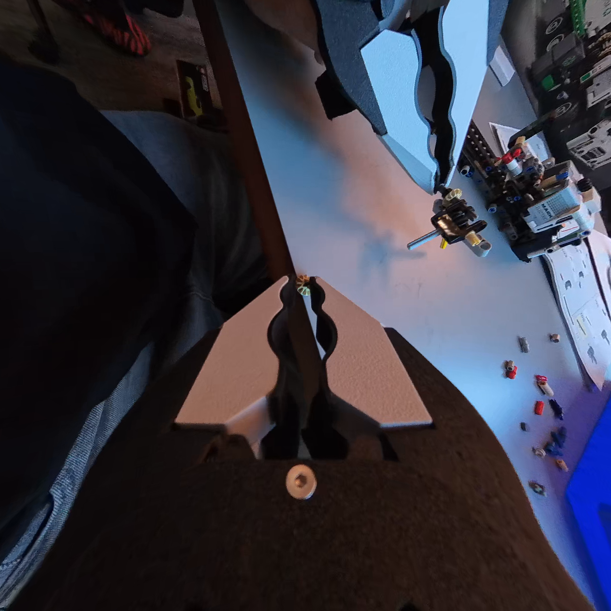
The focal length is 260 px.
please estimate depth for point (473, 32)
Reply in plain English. From the lens, point (473, 32) is about 5.0 in away.
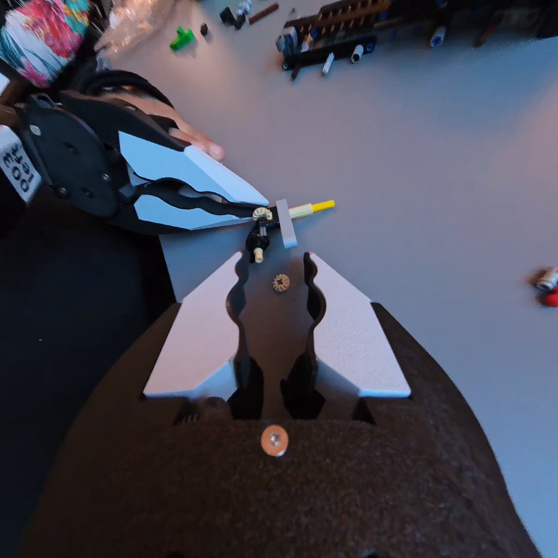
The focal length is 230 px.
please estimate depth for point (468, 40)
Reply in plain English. From the lens, point (468, 40) is about 6.1 in away.
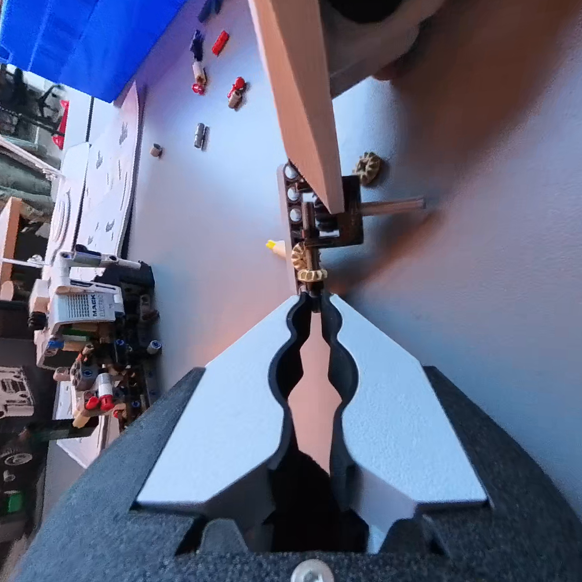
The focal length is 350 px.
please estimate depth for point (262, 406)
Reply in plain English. From the lens, point (262, 406) is about 3.2 in away.
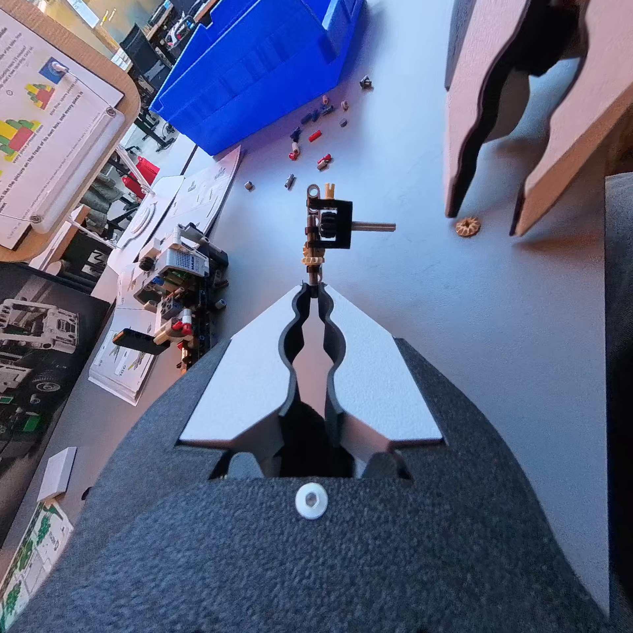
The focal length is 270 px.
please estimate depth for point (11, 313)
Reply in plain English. From the lens, point (11, 313) is about 14.6 in away.
